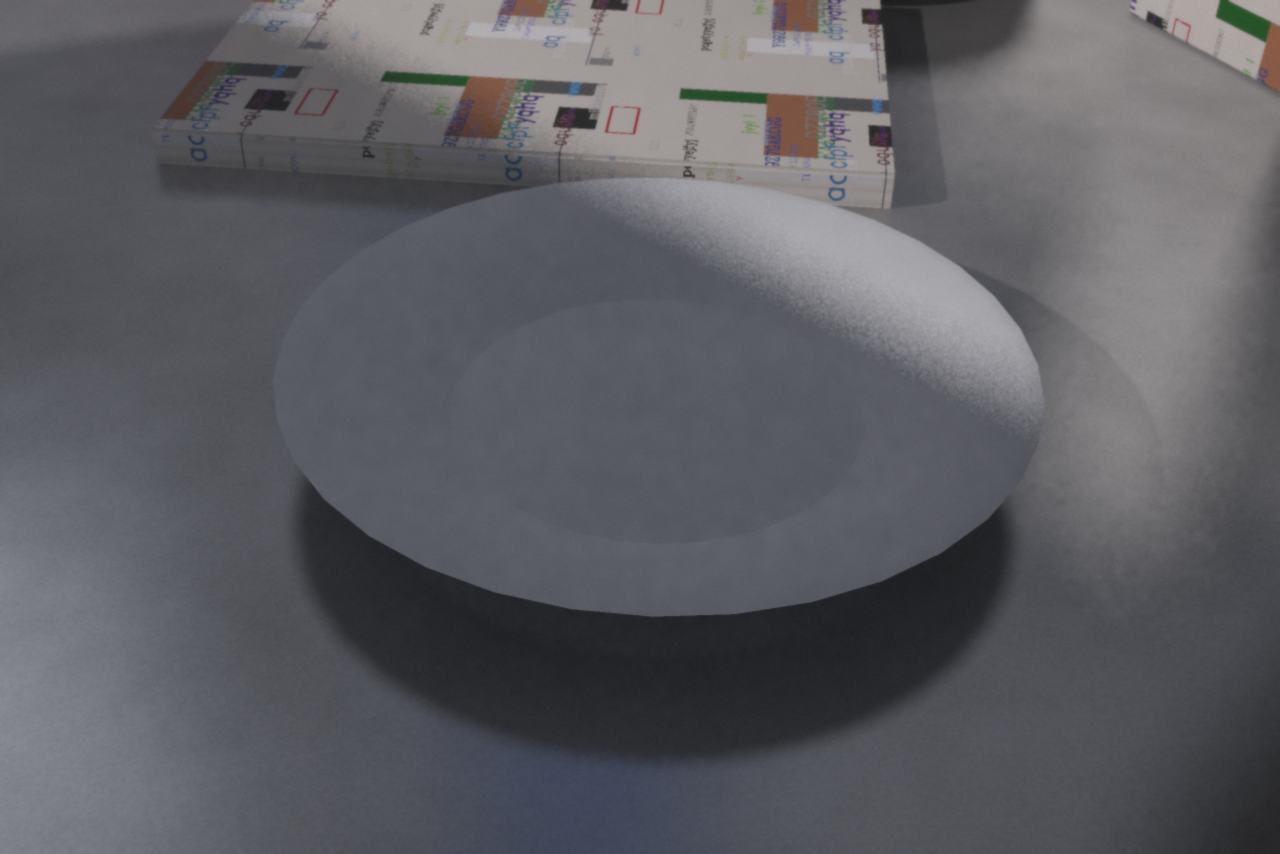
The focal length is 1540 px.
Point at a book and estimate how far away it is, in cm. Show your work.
Pixel: (549, 93)
Edge pixels: (204, 62), (888, 104)
Size in the image = sqrt((888 - 204)^2 + (104 - 62)^2) = 685 px
Physical size: about 18.7 cm
Distance = focal length * physical size / size in the image = 1540 * 18.7 / 685 = 42.0 cm
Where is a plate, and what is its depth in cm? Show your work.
Pixel: (658, 396)
Edge pixels: (275, 397), (1043, 397)
Size in the image = 1043 - 275 = 768 px
Physical size: about 14.4 cm
Distance = focal length * physical size / size in the image = 1540 * 14.4 / 768 = 28.9 cm
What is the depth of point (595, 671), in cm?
25.4
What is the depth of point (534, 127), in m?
0.396
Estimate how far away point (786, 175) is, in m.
0.381
